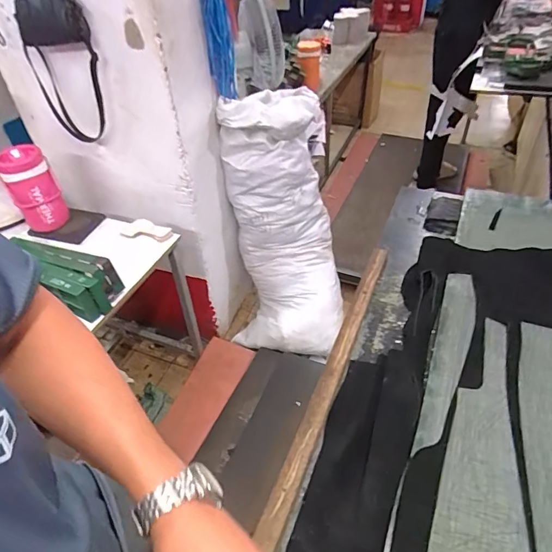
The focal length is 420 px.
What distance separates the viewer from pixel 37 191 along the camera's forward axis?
1353 mm

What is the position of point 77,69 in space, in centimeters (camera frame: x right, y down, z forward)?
(-59.7, -61.9, 127.4)

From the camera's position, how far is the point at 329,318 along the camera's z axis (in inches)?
70.79

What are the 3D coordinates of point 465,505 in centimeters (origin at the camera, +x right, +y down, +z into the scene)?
(21.2, 25.7, 47.7)

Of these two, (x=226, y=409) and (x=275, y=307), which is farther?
(x=275, y=307)

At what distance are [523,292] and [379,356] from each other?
310mm

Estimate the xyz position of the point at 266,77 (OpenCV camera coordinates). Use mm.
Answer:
(-42, -865, 1852)

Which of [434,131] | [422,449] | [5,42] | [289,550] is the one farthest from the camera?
[434,131]

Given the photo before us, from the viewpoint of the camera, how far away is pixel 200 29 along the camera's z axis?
4.160ft

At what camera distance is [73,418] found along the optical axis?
363 millimetres

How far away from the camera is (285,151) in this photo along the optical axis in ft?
5.191

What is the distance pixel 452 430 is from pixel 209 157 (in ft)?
3.966

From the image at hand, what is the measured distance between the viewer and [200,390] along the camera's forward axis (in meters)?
1.754

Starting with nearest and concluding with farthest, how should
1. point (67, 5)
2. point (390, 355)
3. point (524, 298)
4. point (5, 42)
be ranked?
point (390, 355) → point (524, 298) → point (67, 5) → point (5, 42)

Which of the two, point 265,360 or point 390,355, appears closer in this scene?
point 390,355

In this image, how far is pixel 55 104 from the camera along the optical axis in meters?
1.386

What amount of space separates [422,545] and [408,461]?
9.2 cm

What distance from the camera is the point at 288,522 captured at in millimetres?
481

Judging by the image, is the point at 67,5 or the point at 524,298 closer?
the point at 524,298

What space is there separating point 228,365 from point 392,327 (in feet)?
3.855

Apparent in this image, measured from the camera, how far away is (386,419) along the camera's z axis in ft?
1.841

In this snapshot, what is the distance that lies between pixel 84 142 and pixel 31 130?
0.259m

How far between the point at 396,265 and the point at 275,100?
1.018 metres
